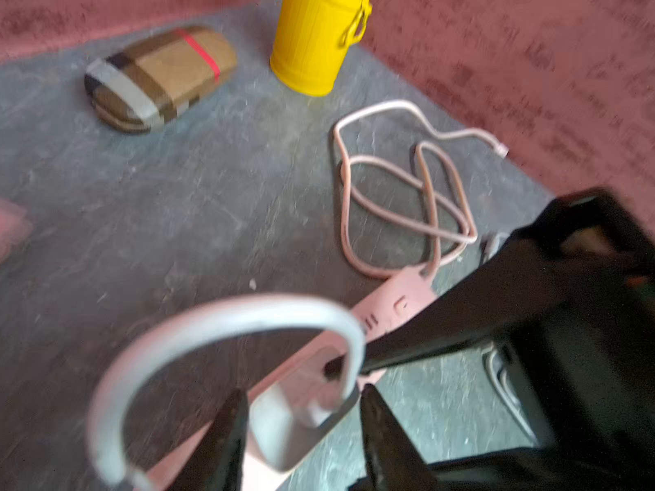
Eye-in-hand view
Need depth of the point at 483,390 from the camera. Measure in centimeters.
25.3 cm
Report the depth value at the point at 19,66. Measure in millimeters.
216 mm
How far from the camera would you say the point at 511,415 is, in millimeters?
253 mm
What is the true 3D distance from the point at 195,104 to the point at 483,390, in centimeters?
37.4 cm
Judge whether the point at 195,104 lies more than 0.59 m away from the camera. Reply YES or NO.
NO
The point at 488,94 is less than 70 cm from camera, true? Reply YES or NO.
YES
